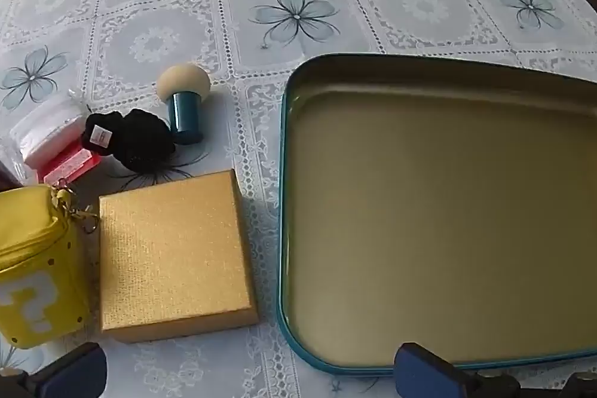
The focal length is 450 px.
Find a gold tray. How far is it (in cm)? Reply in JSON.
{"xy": [473, 211], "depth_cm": 27.1}
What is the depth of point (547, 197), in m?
0.269
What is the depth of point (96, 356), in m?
0.123
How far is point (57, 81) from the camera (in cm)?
36.2
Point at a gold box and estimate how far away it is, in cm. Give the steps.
Position in the image: (174, 251)
Edge pixels: (99, 268), (247, 246)
Span in pixels = sqrt((247 - 99)^2 + (268 - 246)^2) = 150 px
Actual span ≈ 8.6 cm
Depth = focal length * actual span / span in pixels = 450 * 8.6 / 150 = 25.8 cm
